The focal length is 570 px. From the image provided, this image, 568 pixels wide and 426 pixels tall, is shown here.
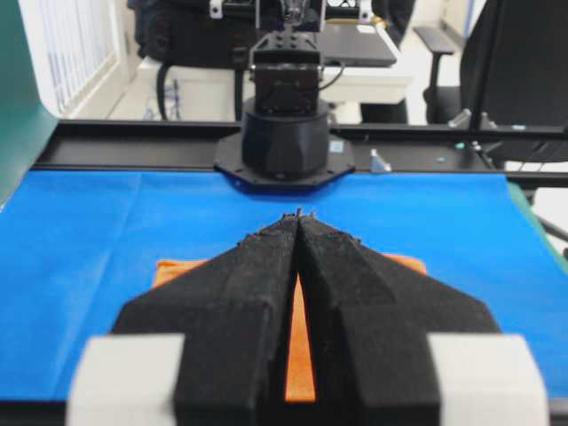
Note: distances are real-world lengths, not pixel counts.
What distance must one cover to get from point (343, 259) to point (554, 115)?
5.220 feet

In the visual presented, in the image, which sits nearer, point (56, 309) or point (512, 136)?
point (56, 309)

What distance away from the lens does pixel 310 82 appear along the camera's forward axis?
0.726 m

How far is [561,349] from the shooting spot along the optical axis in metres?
0.530

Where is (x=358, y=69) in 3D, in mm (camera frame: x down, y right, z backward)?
(-322, 196, -1300)

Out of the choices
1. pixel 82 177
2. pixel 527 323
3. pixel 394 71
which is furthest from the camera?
pixel 394 71

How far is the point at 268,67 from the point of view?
71.7 cm

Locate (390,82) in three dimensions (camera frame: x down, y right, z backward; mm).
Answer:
(-287, 265, -1279)

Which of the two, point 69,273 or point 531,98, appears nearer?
point 69,273

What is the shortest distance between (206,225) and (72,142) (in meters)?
0.358

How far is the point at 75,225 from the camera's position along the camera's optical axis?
2.312 feet

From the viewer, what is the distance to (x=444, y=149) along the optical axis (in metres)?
0.926

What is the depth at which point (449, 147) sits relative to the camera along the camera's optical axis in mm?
933

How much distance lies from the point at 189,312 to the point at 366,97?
4.181ft

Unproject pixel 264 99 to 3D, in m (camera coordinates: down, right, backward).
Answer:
(-0.146, -0.013, -0.751)

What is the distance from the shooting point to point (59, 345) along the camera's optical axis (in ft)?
1.723

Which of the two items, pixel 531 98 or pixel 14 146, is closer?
pixel 14 146

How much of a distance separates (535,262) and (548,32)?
0.966 metres

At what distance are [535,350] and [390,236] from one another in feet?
0.721

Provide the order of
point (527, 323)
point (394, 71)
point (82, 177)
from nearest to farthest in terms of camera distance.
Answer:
point (527, 323)
point (82, 177)
point (394, 71)

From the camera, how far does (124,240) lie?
0.678 m

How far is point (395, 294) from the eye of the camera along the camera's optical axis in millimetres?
86

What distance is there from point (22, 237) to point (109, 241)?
107mm
